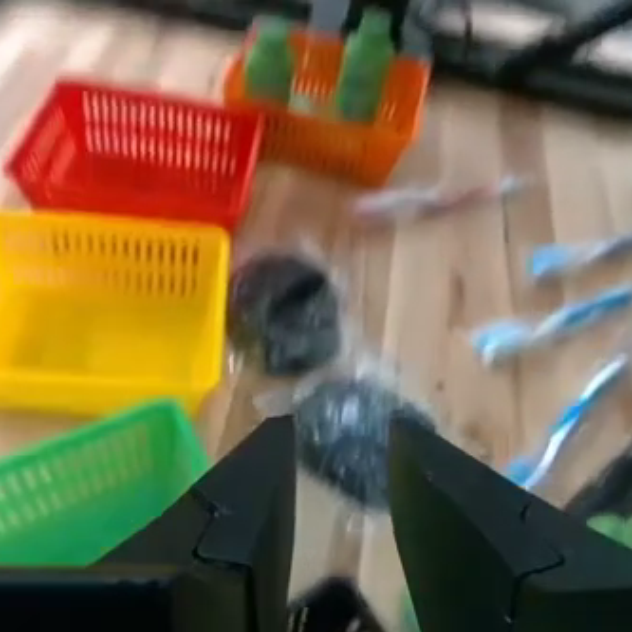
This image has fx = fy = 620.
sideways move needed to align with the green basket at (52, 503) in mm? Leave out the unit. Count left as positive.
128

By how much should the gripper move forward to bring its tips level with the yellow basket at (74, 321) in mm? Leave out the unit.
270

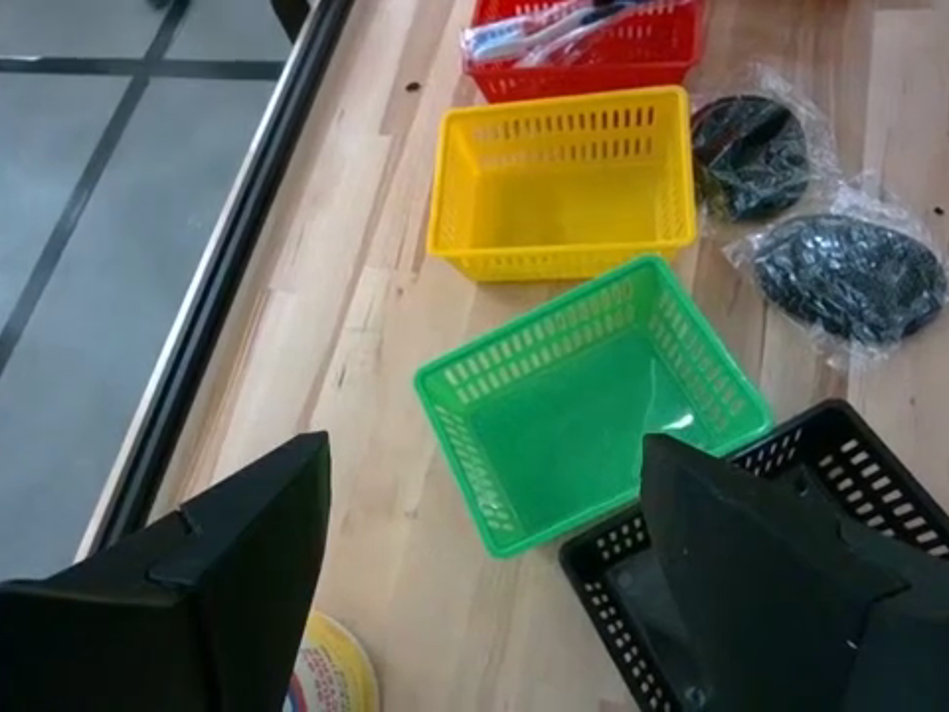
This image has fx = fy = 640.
sideways move needed to align with the black basket at (823, 453) in mm? Leave out the unit. Count left as positive.
-190

By how much should the gripper move forward to bring its tips level with the black basket at (823, 453) in mm? Leave out the unit.
193

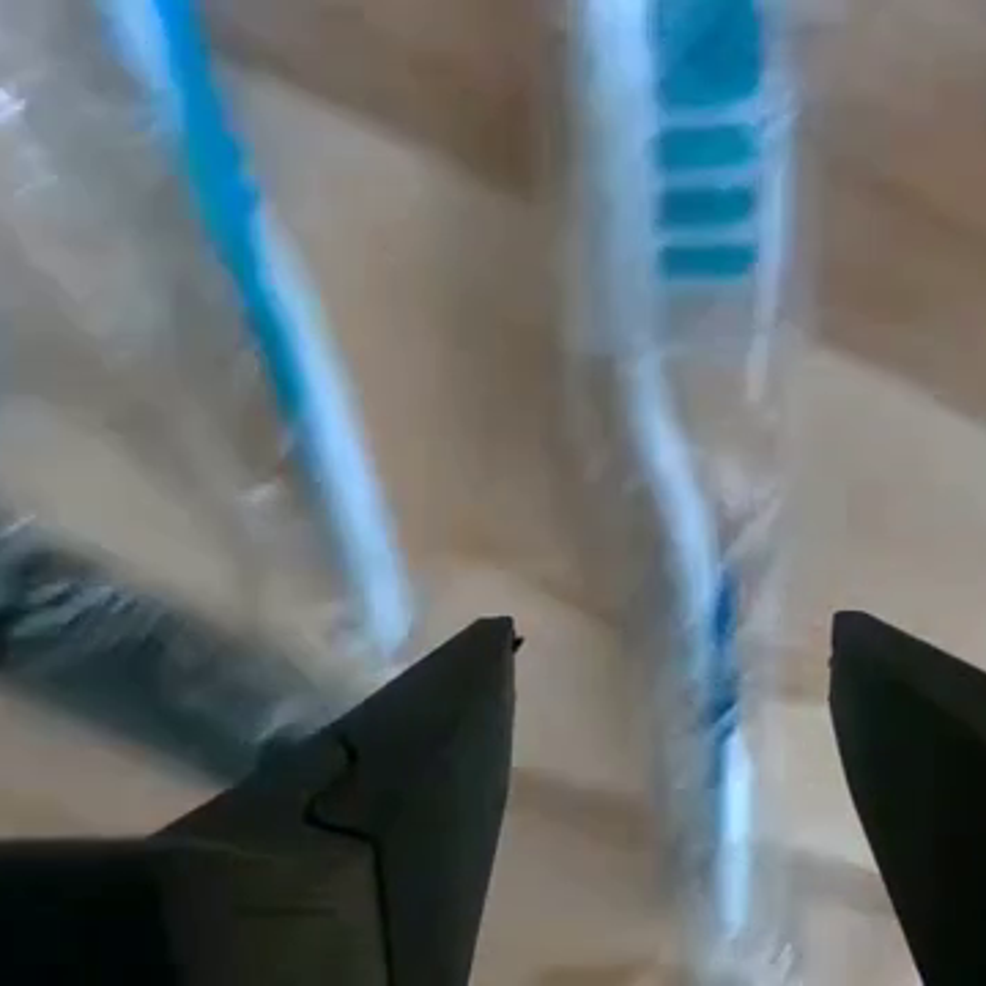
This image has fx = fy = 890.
sideways move needed to align with the bagged toothbrush at (677, 80) in mm? Leave out the unit. Count left as positive.
3

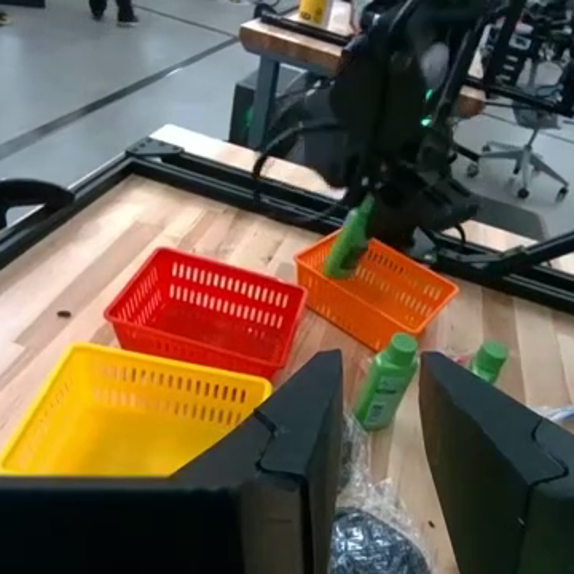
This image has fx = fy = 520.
sideways move needed to align with the green bottle at (396, 364) in mm? Leave out the unit. Count left as positive.
-39

